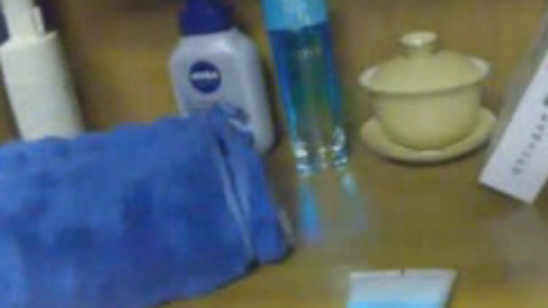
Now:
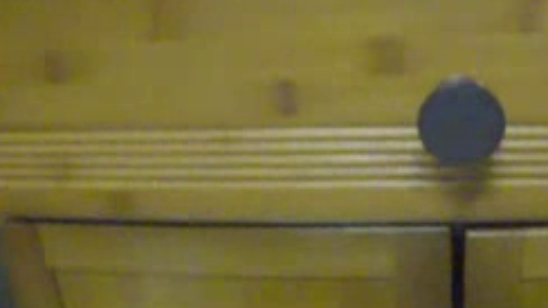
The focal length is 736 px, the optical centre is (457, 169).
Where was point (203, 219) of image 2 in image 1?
out of view
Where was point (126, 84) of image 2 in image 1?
out of view
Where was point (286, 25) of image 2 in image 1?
out of view
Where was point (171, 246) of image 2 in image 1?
out of view
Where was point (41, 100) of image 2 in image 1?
out of view
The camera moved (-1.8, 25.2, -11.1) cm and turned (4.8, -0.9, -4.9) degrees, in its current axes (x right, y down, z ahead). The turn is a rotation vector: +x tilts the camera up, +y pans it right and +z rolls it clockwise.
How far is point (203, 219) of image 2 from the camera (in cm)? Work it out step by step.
Match in image 1: out of view, so can't triangulate
Depth by eye ≈ 37.1 cm
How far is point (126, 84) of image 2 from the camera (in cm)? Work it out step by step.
Match in image 1: out of view, so can't triangulate
Depth by eye ≈ 34.2 cm
